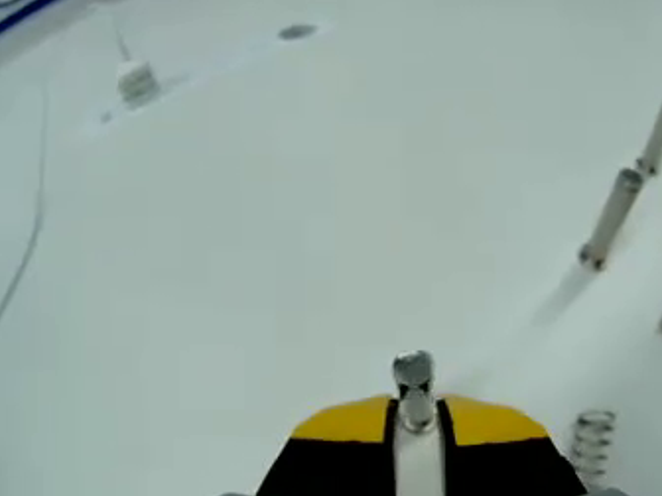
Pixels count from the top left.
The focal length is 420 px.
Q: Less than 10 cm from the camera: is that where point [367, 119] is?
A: No
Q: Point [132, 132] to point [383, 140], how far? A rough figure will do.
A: Approx. 21 cm
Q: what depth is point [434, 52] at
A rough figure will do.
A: Approx. 33 cm
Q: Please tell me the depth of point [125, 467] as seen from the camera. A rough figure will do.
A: Approx. 16 cm
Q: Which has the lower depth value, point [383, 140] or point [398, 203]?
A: Point [398, 203]
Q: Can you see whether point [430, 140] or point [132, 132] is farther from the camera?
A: Point [132, 132]
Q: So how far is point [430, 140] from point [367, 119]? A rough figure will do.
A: Approx. 5 cm
